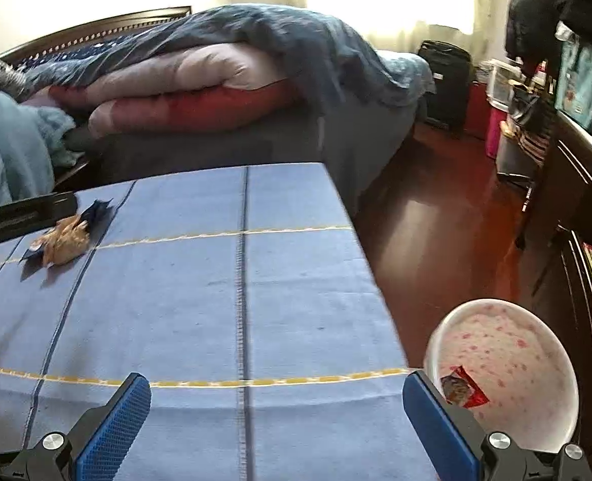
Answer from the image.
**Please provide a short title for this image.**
Robot Gripper in a Bedroom

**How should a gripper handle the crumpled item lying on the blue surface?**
It should close gently around the crumpled item and lift it straight up, so that it neither tears nor drops.

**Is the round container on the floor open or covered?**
The round container is open at the top.

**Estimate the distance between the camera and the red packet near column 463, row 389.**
Around 0.389 m.

